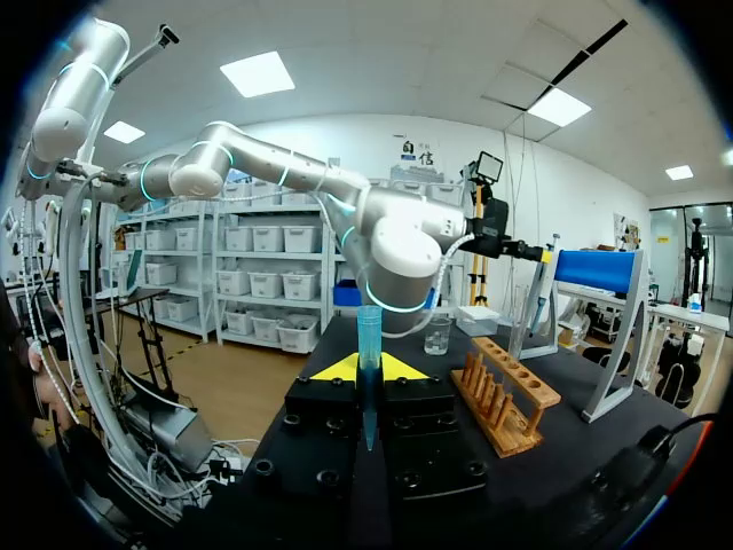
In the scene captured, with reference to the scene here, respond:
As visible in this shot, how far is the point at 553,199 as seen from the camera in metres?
2.470

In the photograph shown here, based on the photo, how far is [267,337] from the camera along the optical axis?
80.43 inches

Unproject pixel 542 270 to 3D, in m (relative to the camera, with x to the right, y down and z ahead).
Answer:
(0.398, 0.008, 0.462)

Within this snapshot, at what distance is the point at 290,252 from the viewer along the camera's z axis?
2049 millimetres

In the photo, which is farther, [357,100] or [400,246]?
[357,100]

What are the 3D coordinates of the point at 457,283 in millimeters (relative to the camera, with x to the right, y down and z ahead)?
(891, 167, 2395)

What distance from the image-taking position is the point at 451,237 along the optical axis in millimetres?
391

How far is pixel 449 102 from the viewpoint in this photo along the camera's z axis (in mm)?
2056

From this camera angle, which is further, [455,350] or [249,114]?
[249,114]

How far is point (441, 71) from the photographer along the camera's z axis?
61.64 inches

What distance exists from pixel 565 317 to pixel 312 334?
3192 millimetres

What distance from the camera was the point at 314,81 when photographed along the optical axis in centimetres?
179.6

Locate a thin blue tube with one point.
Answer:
[369, 334]

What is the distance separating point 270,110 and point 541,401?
316.8 cm

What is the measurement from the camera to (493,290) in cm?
253.4

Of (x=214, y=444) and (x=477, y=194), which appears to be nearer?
(x=214, y=444)

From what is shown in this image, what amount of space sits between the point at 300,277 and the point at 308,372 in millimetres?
1665

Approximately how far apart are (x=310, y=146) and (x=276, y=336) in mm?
2068
